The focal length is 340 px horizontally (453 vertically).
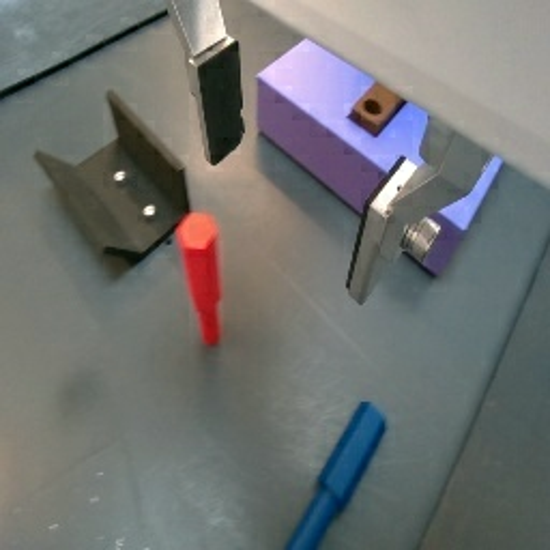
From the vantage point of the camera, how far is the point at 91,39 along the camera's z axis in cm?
44.2

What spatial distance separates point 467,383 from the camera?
27.0 centimetres

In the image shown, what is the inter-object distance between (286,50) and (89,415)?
423 mm

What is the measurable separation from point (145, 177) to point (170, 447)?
20.6cm

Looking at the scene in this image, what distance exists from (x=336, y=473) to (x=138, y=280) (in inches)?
7.94

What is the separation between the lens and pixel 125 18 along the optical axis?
465 millimetres

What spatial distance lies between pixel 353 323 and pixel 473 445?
4.26 inches

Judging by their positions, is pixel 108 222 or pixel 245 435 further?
pixel 108 222

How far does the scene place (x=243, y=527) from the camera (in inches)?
8.62

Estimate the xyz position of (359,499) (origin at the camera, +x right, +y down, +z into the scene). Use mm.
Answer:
(63, 116, 229)

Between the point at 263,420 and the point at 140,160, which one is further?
the point at 140,160

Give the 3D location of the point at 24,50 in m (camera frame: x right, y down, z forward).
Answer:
(-0.297, -0.204, 0.404)

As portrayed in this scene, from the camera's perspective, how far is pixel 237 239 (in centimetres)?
32.3

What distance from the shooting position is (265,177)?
362mm

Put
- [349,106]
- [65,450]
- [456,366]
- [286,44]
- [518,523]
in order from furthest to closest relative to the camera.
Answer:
[286,44]
[349,106]
[456,366]
[65,450]
[518,523]

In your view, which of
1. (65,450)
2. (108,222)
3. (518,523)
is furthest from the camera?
(108,222)

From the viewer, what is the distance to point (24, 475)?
22.6 cm

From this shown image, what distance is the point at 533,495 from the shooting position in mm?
196

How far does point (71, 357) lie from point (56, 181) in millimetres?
119

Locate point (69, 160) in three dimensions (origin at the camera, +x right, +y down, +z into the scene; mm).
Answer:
(-215, -93, 359)

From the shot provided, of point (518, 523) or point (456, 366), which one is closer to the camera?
point (518, 523)

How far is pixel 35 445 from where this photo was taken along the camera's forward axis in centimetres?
23.4

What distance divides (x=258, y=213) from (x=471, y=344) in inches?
8.36
